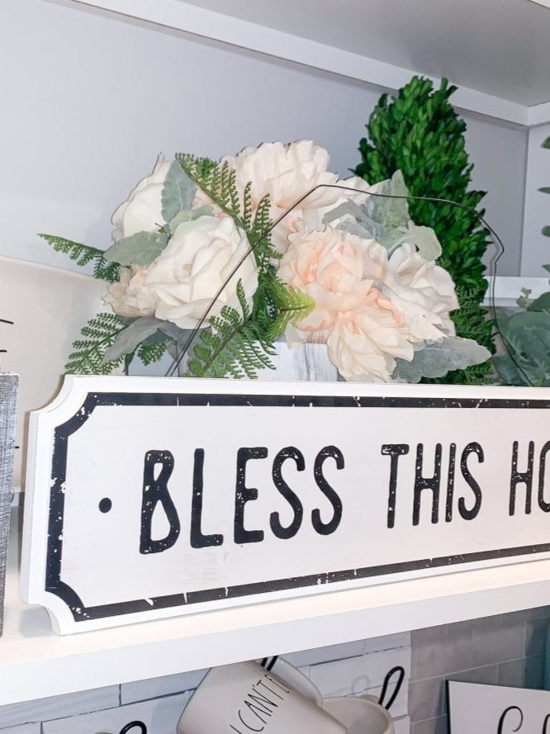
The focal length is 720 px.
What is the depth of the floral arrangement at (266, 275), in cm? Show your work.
Edges: (40, 236), (441, 247)
Real size ≈ 31.6 cm
Apparent size = sqrt((441 - 40)^2 + (247 - 236)^2) = 401 px
Depth = focal length * real size / apparent size = 720 * 31.6 / 401 = 56.7 cm
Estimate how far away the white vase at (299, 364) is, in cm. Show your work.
Edges: (258, 378), (341, 379)
Real size ≈ 6.6 cm
Apparent size = sqrt((341 - 258)^2 + (379 - 378)^2) = 83 px
Depth = focal length * real size / apparent size = 720 * 6.6 / 83 = 57.3 cm
